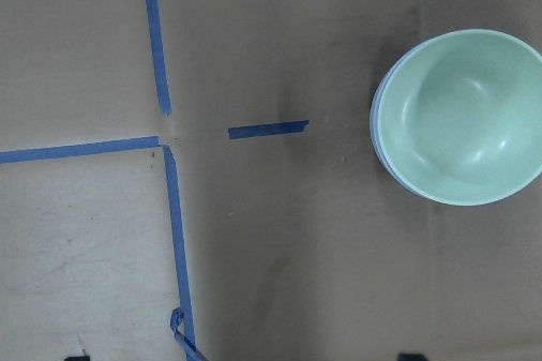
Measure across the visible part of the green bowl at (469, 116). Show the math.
Real span ≈ 13.7 cm
Opposite edges: (458, 31), (458, 206)
Span in the image = 206 - 31 = 175 px
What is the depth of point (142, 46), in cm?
44.1
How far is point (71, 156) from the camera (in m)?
0.45
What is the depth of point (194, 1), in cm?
43.7
